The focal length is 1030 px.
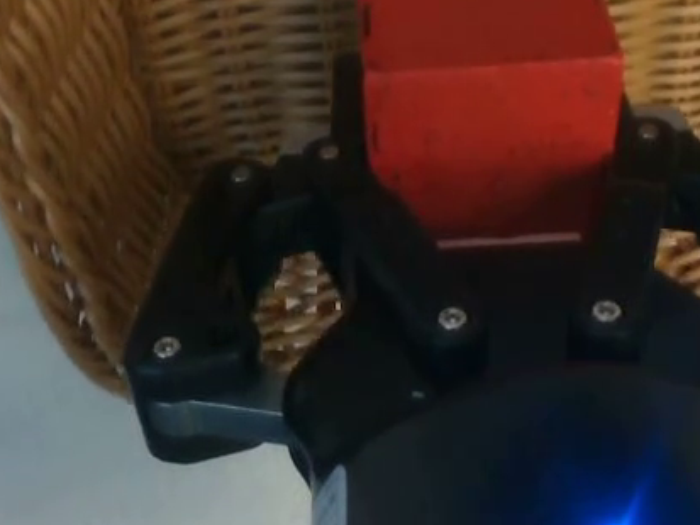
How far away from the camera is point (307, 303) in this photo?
0.289 m

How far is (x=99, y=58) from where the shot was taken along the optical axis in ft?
0.833

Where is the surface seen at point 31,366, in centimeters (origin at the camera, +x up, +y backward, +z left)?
(-3.6, -35.7, 10.9)

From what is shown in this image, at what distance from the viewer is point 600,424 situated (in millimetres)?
116

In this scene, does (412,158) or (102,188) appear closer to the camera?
(412,158)

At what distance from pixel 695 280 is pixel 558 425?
0.678 ft

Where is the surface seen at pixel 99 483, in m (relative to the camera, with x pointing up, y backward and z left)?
(-0.085, -0.399, 0.096)

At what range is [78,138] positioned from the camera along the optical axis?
0.247m

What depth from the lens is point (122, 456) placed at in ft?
1.284

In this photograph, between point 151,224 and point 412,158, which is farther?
point 151,224

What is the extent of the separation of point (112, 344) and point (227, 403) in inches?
4.62

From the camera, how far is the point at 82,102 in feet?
0.811

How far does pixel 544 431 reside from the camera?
0.116 metres

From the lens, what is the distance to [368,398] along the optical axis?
137 mm

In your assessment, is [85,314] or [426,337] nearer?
[426,337]

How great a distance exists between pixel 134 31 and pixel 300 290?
0.275ft
